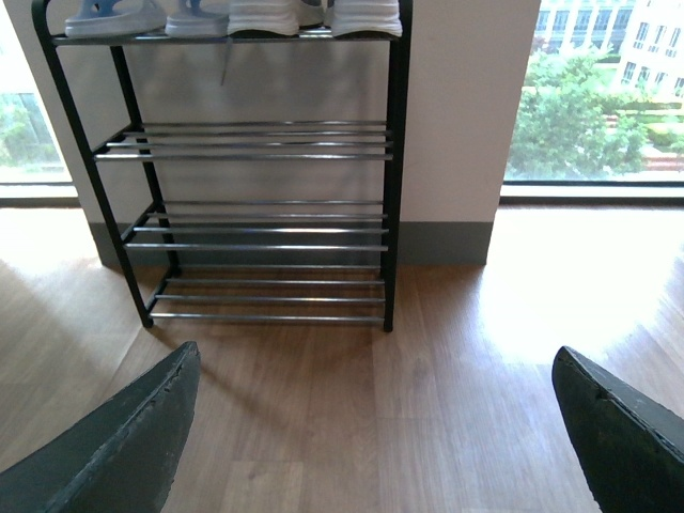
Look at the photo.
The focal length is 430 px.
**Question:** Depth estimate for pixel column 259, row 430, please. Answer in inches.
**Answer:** 25.9 in

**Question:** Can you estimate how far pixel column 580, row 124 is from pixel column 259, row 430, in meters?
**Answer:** 1.146 m

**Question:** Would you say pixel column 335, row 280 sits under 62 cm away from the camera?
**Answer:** nope

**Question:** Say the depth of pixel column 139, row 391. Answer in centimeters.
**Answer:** 7.8 cm

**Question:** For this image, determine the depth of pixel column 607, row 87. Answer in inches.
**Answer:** 44.3 in

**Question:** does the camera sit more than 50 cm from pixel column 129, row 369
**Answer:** yep

